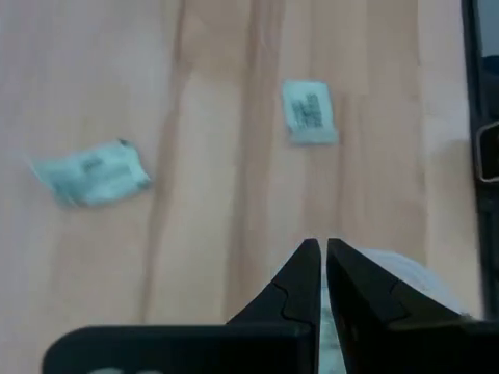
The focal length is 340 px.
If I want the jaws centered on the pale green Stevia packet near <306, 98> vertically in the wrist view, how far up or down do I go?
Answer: Up by 3.6 cm.
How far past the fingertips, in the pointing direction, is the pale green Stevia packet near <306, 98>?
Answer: Around 14.6 cm.
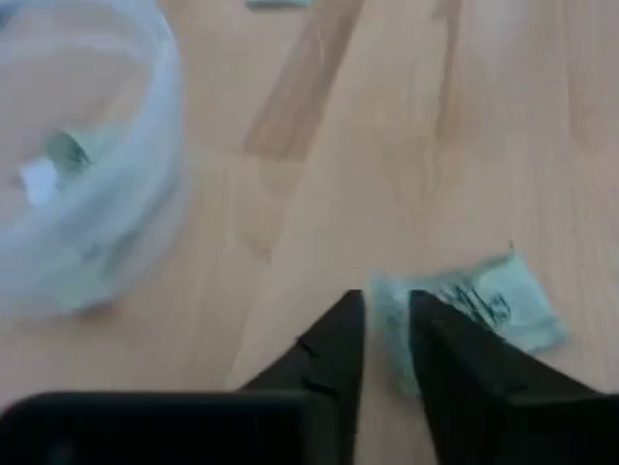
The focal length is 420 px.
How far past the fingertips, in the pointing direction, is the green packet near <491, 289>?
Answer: Around 1.3 cm.
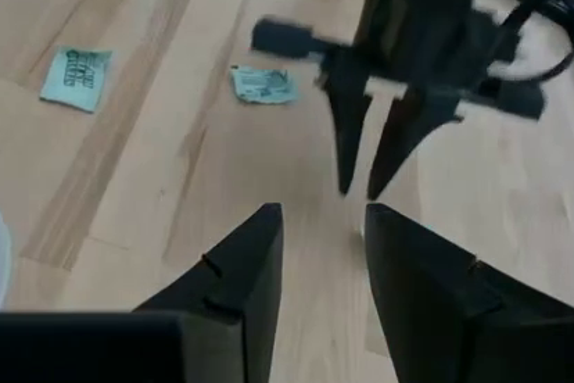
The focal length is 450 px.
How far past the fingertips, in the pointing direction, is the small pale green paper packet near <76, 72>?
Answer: Around 20.2 cm.
